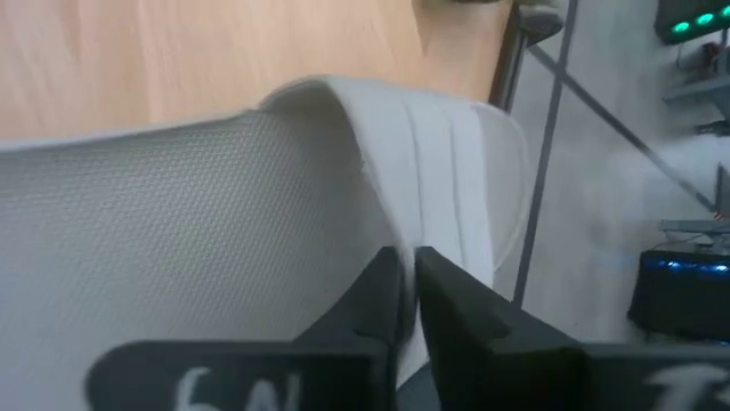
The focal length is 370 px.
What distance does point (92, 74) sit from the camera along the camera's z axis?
12.0 centimetres

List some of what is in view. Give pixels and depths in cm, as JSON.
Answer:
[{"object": "light grey slide", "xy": [227, 182], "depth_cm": 12.2}]

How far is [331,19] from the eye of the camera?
16.6 centimetres

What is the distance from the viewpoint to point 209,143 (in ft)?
0.390

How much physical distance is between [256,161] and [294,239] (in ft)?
0.098

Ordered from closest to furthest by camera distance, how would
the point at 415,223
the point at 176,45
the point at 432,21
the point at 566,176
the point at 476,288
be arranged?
the point at 476,288 → the point at 415,223 → the point at 176,45 → the point at 432,21 → the point at 566,176

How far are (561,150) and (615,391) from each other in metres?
2.212

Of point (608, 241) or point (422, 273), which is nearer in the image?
point (422, 273)

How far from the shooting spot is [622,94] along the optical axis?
7.589 ft

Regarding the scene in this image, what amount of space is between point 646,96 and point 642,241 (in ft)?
3.185

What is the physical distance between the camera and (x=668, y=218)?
254.5cm

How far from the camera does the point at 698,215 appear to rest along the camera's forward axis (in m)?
2.775

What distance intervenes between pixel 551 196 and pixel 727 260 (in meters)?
1.101

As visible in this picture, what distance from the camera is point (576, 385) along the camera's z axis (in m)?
0.036

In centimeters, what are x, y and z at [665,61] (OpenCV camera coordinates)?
(216.2, -102.5, 262.6)

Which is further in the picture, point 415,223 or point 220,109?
point 220,109

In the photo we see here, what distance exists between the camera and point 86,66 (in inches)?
4.68

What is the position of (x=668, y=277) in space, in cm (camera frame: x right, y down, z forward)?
(180.3, 43.0, 216.5)
